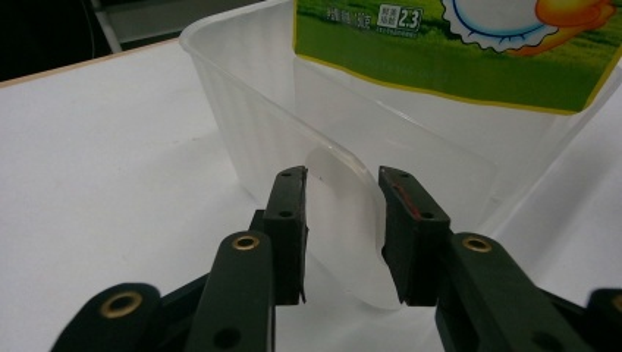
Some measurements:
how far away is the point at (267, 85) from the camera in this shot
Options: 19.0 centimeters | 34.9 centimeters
19.0 centimeters
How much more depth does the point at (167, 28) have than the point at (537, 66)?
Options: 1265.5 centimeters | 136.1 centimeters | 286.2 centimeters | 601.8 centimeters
136.1 centimeters
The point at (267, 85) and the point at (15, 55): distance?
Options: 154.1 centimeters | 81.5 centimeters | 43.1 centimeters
154.1 centimeters
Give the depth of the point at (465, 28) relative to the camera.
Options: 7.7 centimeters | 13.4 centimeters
13.4 centimeters
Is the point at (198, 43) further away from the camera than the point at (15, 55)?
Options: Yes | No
No
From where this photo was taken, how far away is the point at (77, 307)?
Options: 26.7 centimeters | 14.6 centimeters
14.6 centimeters
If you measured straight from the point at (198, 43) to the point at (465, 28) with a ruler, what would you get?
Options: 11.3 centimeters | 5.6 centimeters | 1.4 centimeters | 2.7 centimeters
11.3 centimeters
